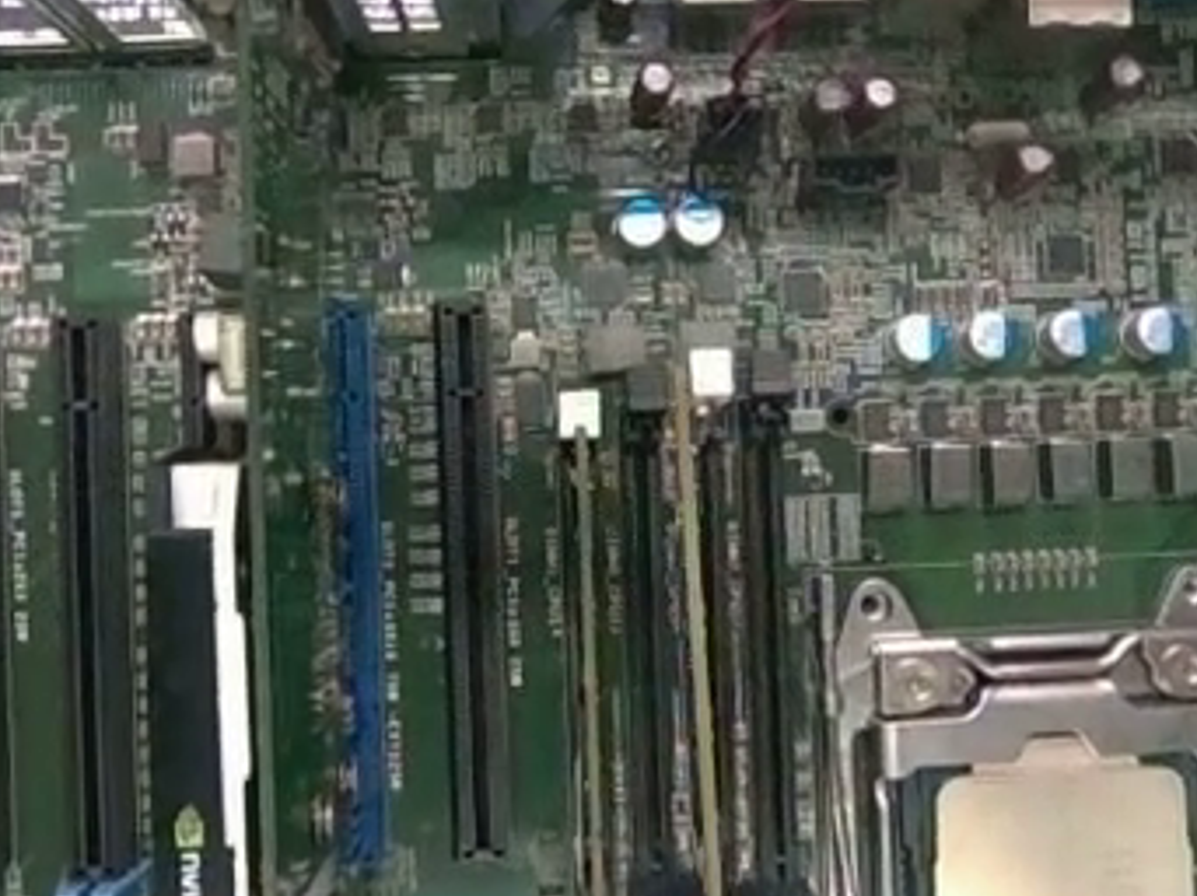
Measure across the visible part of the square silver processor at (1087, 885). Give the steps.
True size ≈ 4.4 cm
Edge pixels: (936, 885), (1195, 885)
Size in the image = 1195 − 936 = 259 px
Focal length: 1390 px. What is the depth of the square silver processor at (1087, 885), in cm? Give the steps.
Distance from the camera = focal length × true size / size in the image = 1390 × 4.4 / 259 = 23.6 cm
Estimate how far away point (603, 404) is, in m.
0.231
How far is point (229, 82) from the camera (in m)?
0.232
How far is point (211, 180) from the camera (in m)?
0.232
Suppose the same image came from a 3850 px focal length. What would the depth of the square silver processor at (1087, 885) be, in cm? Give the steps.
Distance from the camera = focal length × true size / size in the image = 3850 × 4.4 / 259 = 65.4 cm
